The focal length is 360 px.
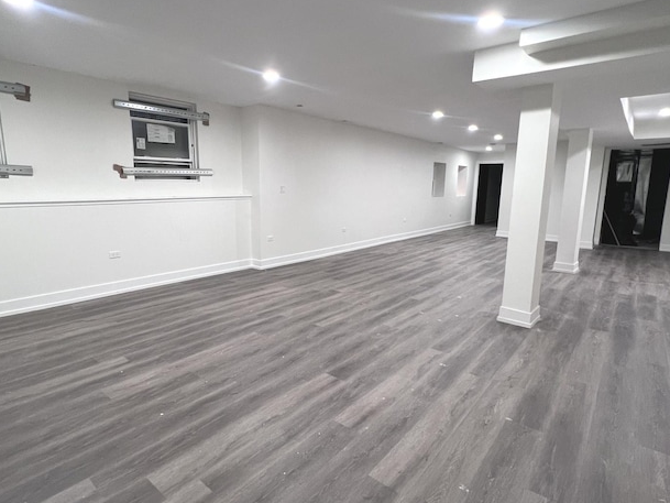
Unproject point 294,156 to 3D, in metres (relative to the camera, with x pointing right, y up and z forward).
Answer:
(-0.69, 1.59, 6.06)

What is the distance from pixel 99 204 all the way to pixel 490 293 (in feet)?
16.2

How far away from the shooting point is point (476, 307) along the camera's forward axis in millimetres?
4221

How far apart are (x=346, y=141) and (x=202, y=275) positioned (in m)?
3.71

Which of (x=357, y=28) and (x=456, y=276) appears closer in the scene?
(x=357, y=28)

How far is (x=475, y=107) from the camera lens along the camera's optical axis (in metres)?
5.26

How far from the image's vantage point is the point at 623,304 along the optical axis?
14.8ft

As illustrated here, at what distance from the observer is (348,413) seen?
2232 mm

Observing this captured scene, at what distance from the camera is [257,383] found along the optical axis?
254 cm

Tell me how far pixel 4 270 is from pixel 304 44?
3681 mm

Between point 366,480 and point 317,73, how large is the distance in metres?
3.68

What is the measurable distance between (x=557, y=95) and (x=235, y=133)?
169 inches

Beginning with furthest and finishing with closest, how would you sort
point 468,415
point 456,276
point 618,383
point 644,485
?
point 456,276
point 618,383
point 468,415
point 644,485

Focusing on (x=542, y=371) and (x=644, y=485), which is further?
(x=542, y=371)

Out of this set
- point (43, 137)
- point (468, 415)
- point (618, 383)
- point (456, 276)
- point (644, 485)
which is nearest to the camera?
point (644, 485)

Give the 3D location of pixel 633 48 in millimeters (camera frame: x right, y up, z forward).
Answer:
(2115, 1439, 2608)

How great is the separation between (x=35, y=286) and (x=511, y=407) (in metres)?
4.61

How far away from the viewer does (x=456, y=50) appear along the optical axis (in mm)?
3171

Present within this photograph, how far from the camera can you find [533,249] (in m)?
3.54

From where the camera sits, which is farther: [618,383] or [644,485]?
[618,383]

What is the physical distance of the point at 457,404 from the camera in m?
2.36

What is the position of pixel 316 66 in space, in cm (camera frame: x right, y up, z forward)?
(-19, 187, 365)

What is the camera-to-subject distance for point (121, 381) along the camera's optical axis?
99.6 inches
